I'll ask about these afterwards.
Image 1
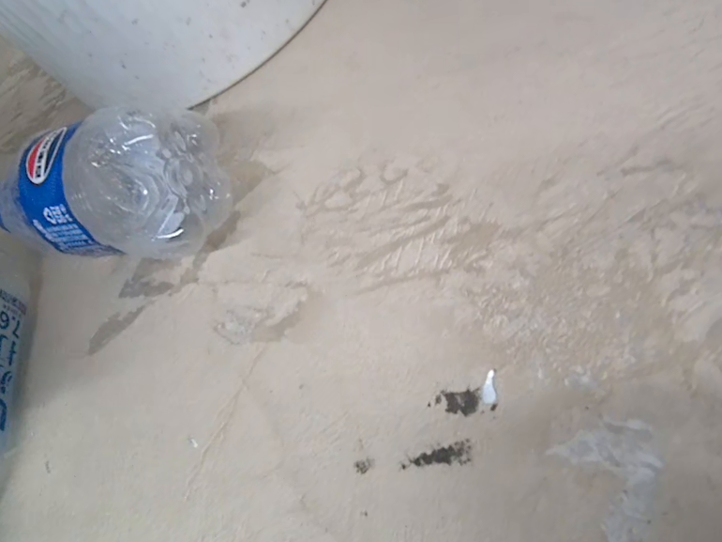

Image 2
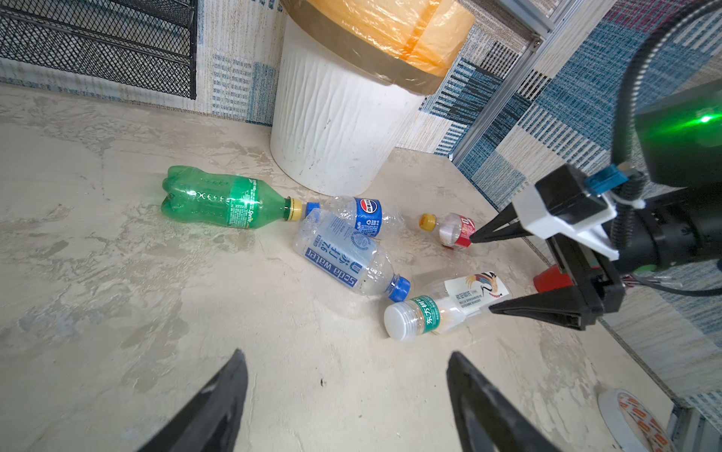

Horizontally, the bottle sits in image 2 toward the left.
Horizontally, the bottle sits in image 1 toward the left.
